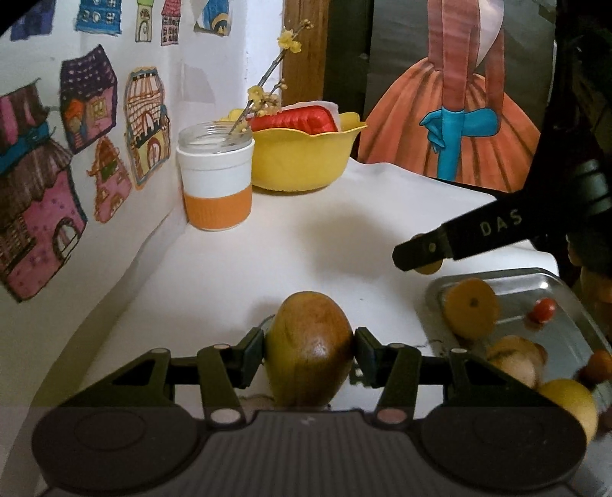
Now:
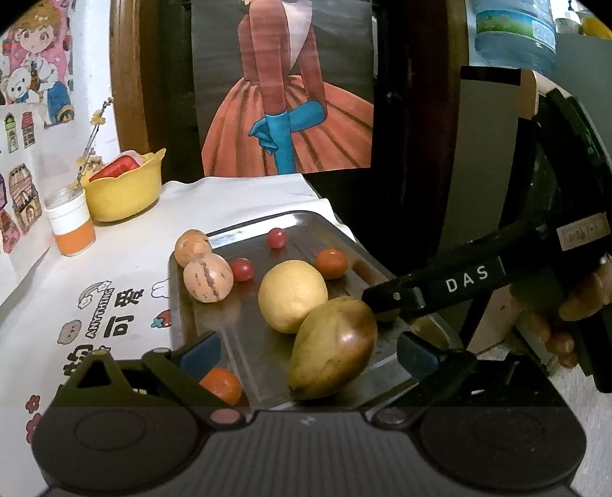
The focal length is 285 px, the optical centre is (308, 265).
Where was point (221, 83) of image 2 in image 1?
[404, 56]
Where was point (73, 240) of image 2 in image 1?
[221, 211]
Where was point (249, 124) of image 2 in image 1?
[423, 111]
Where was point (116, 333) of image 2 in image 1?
hidden
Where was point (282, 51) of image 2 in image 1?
[470, 43]
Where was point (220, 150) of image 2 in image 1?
[384, 130]
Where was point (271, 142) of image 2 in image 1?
[440, 139]
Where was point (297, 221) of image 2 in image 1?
[543, 284]
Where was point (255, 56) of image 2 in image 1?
[443, 38]
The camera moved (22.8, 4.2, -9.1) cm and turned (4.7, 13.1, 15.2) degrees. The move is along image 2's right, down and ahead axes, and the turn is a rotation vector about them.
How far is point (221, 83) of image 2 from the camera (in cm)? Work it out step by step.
Same point in image 1: (404, 56)
Lens distortion: too large to triangulate
Depth ≈ 70.4 cm
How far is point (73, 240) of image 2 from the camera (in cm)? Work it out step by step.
Same point in image 1: (221, 211)
Lens distortion: too large to triangulate
Depth ≈ 35.3 cm
